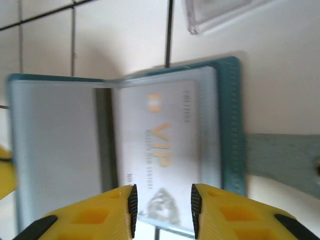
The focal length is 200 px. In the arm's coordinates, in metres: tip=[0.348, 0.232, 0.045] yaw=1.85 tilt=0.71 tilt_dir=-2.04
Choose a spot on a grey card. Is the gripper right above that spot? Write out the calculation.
Grey card: at (165, 145)
Spot straight below the gripper: (191, 178)
Gap right in the picture ≈ -0.016 m
Gap up in the picture ≈ 0.019 m
Picture right, in the arm's axes = (cos(yaw), sin(yaw)) = (cos(1.85), sin(1.85)) = (-0.276, 0.961)
Picture up, in the arm's axes = (-sin(yaw), cos(yaw)) = (-0.961, -0.276)
Move = gap right × picture right + gap up × picture up = -0.016 × (-0.276, 0.961) + 0.019 × (-0.961, -0.276) = (-0.014, -0.021) m
Goal = tip + move = (0.348, 0.232) + (-0.014, -0.021) = (0.334, 0.211) m
Distance to move = √((-0.014)² + (-0.021)²) = 0.025 m
Lined up (within 0.02 m)? 0.025 ≥ 0.02, so no
